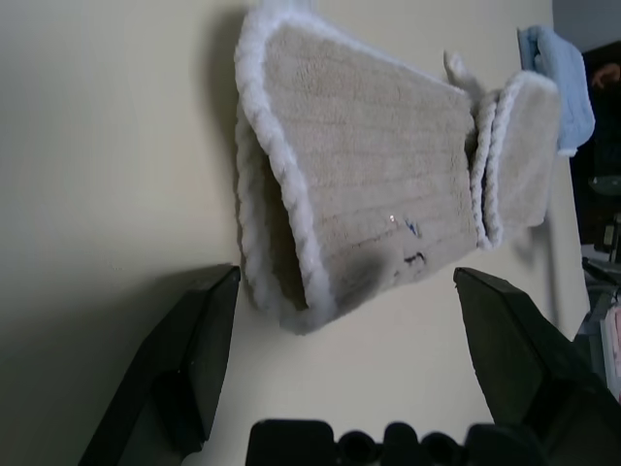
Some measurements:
| depth separation pixel (114, 25) to pixel (450, 415) | 13 centimetres |
| distance from pixel (458, 43) to pixel (450, 415) | 27 centimetres |
| line length pixel (295, 186) to pixel (522, 149) | 21 centimetres |
| closer one (pixel (498, 61), pixel (522, 149)) | pixel (522, 149) |
